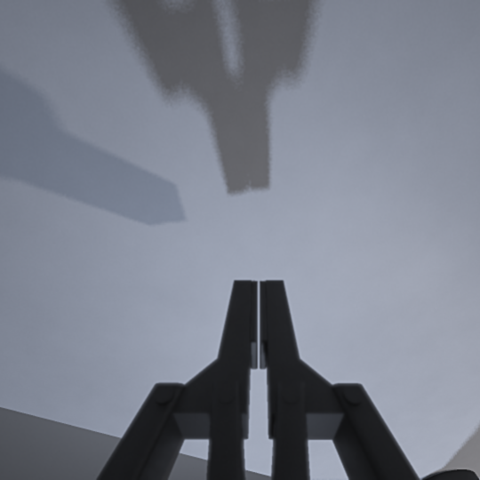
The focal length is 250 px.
point 166,58 distance along gripper axis: 0.043 m
gripper tip distance to point 343,46: 0.105 m
point 166,58 left-right relation to gripper: Left
